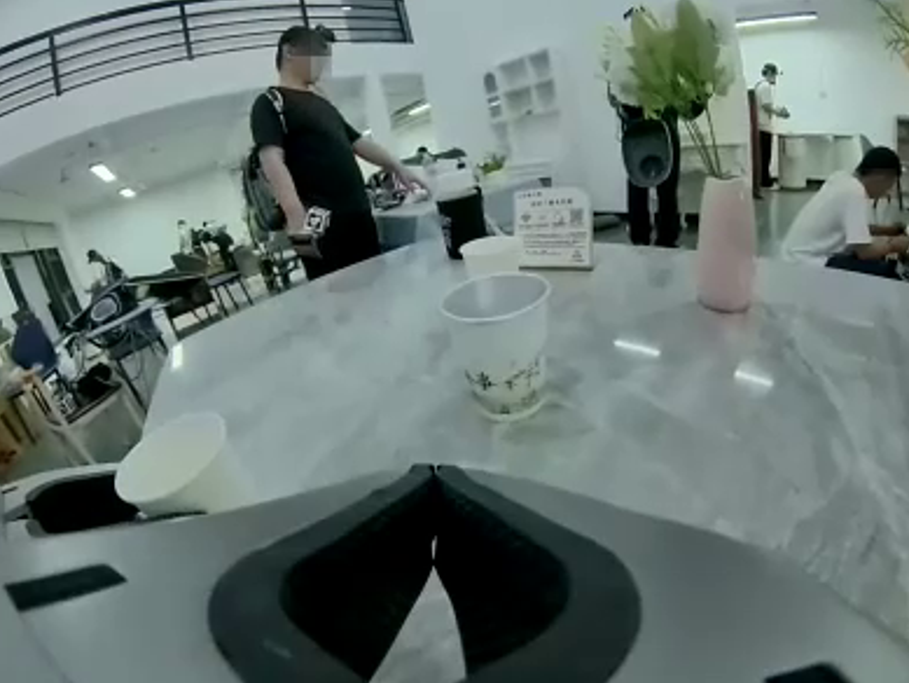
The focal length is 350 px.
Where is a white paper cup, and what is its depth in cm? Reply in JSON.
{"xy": [487, 256], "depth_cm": 38.3}
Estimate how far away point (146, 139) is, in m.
3.360
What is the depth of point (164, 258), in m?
4.178
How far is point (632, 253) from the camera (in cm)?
48.6
